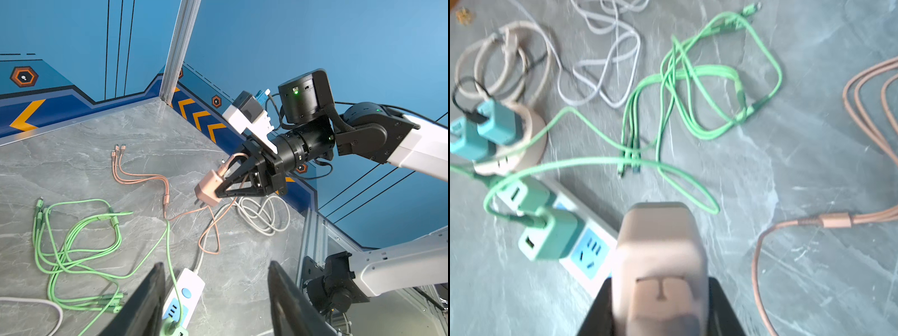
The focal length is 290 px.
the surface at (x=879, y=30) camera range (centimeters) = 28.8
the white power strip at (x=588, y=248) distance to camera (centimeters) = 29.4
measured distance the plug at (x=659, y=257) to the white power strip at (x=588, y=248) (centimeters) = 23.5
